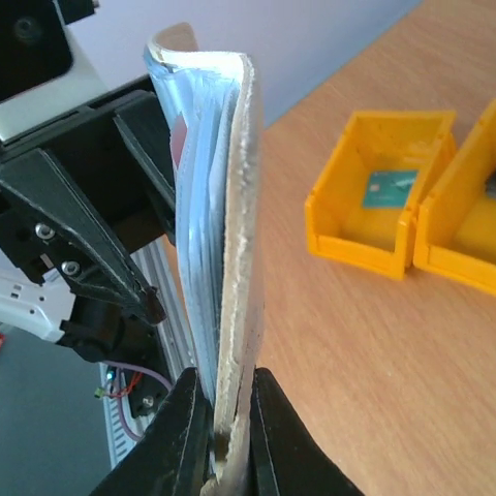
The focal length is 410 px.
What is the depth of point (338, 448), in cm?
40.0
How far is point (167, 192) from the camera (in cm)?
14.3
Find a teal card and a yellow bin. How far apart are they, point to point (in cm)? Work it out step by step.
Teal card: pixel (388, 188), depth ≈ 50.7 cm
Yellow bin: pixel (381, 142), depth ≈ 50.6 cm
Difference across the image ≈ 5.9 cm
Depth difference = 50.7 − 50.6 = 0.1 cm
Straight-line distance = √(difference across the image² + depth difference²) = √(5.9² + 0.1²) = 5.9 cm
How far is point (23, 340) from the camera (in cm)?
81.7
